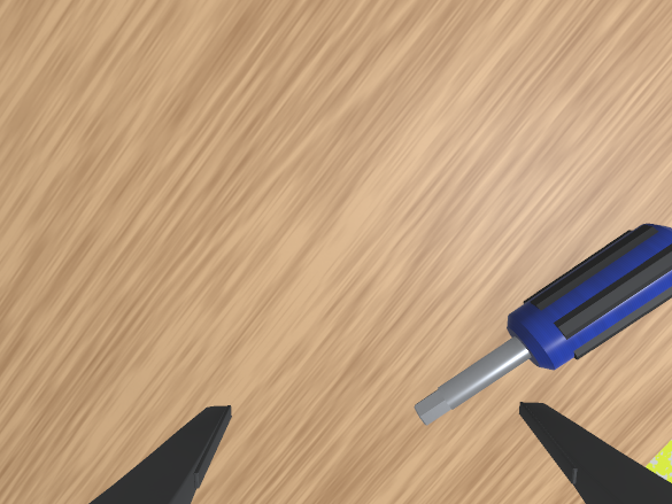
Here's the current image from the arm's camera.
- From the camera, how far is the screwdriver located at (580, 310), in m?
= 0.112
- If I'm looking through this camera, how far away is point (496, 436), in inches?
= 5.6
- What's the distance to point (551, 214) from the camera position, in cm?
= 12.8
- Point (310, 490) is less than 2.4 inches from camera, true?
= Nope.
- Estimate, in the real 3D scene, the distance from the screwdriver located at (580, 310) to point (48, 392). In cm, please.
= 17.5
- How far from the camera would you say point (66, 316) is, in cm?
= 13.1
